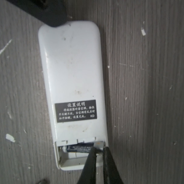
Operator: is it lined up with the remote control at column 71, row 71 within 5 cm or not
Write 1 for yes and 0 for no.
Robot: 0
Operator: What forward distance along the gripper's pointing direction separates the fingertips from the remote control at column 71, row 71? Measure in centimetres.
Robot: 2.6 cm
